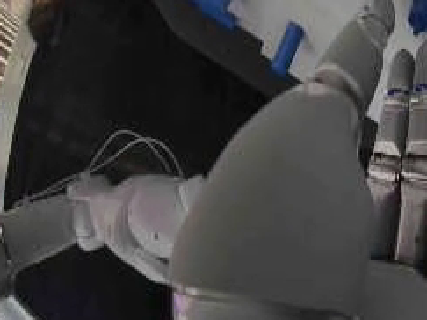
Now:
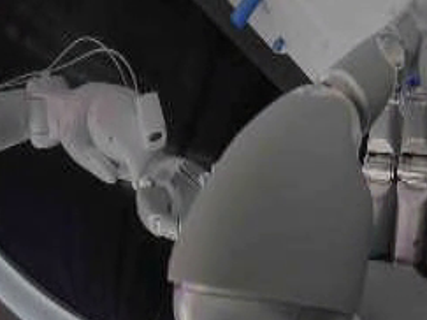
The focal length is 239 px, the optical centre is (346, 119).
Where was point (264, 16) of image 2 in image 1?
[307, 57]
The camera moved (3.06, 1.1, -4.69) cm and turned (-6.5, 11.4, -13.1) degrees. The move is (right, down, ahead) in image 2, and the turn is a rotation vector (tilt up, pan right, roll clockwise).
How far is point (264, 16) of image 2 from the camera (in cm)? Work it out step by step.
Same point in image 1: (307, 57)
Lens distortion: too large to triangulate
Depth by eye ≈ 26.5 cm
